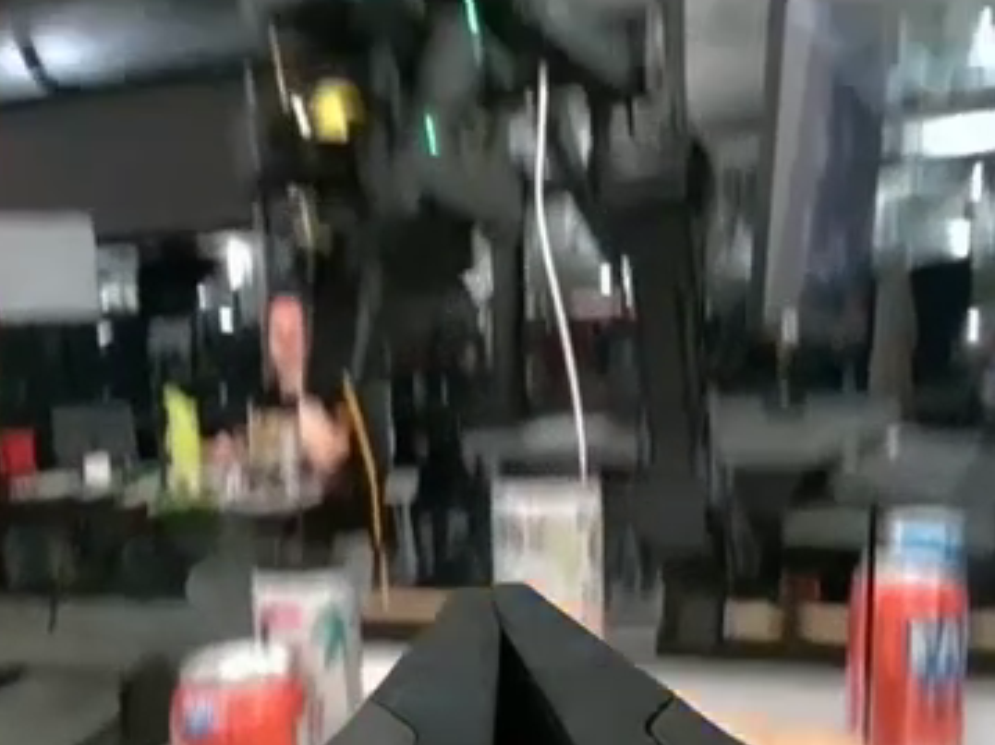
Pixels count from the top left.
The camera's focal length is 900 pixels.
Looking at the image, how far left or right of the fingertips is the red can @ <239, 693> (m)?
I'd say 0.084 m left.
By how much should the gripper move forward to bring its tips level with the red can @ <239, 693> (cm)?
Around 25.3 cm to go.
